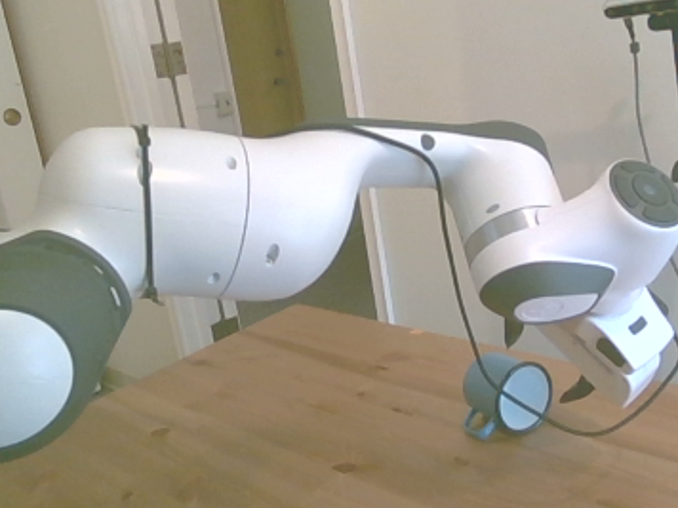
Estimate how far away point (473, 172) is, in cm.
62.9
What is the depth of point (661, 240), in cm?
58.1
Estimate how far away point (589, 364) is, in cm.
74.6
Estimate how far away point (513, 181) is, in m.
0.613
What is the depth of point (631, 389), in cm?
70.0
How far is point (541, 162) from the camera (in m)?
0.640
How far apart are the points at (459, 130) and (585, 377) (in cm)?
31.3
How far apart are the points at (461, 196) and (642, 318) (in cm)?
20.9
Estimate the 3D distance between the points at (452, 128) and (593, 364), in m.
0.286
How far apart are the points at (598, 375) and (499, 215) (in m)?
0.242
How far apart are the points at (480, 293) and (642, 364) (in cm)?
18.0
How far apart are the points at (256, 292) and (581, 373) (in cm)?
43.3
